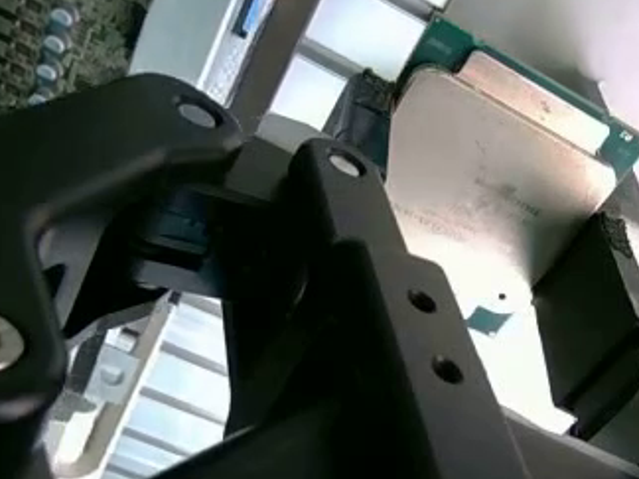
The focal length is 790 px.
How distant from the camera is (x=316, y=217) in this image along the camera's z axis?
0.344 ft

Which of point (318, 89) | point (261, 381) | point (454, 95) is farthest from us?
point (318, 89)

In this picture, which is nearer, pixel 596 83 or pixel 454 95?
pixel 454 95

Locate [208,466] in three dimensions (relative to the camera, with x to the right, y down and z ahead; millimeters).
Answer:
(-10, 21, 71)

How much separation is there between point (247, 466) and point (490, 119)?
0.090 metres

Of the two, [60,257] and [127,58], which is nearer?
[60,257]

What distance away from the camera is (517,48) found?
34.5cm

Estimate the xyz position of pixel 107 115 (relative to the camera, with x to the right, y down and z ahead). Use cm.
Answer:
(-2.6, -1.5, 10.4)

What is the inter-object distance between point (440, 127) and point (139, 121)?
0.059 m

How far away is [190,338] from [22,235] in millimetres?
384

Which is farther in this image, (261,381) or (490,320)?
(490,320)

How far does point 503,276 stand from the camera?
0.158 metres

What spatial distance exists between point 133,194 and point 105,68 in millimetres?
282

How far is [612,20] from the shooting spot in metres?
0.333

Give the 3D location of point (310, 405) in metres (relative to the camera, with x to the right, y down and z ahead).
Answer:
(-0.001, 0.018, 0.084)

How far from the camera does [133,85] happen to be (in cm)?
11.2

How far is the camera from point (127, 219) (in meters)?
0.107

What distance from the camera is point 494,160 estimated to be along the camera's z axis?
14.5 centimetres

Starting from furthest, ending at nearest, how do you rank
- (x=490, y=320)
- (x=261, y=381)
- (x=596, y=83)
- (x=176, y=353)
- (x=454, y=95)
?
(x=176, y=353), (x=596, y=83), (x=490, y=320), (x=454, y=95), (x=261, y=381)

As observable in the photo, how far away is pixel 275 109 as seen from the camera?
0.378 metres

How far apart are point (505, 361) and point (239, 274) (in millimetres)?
348

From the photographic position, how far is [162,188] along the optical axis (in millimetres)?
104

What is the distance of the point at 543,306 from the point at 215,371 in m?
0.337
